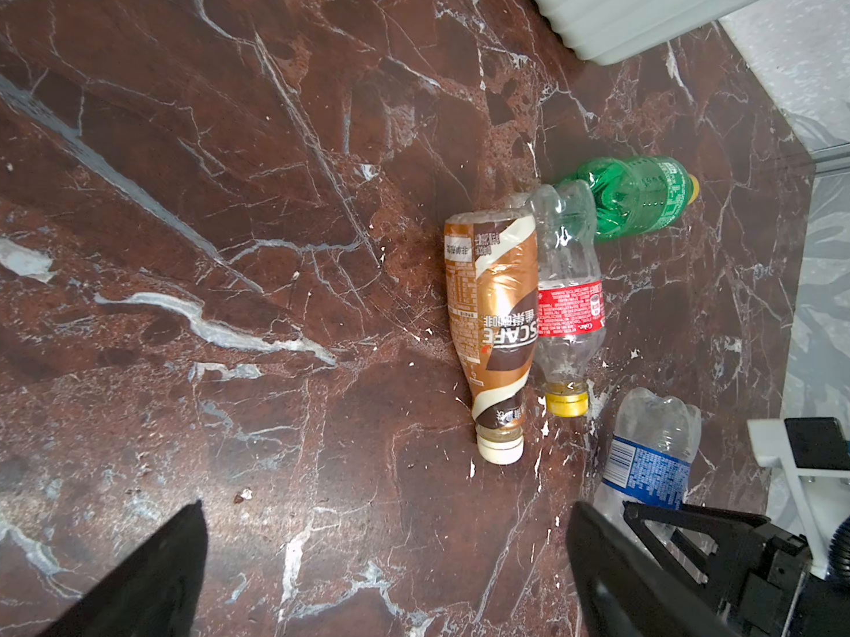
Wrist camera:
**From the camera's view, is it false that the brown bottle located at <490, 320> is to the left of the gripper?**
Yes.

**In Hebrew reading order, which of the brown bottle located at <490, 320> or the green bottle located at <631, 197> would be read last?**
The brown bottle.

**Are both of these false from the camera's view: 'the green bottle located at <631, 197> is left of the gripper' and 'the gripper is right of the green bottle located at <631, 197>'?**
Yes.

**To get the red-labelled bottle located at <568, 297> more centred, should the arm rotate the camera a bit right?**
Yes.

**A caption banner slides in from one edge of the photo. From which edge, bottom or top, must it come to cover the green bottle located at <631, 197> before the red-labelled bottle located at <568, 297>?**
Top.

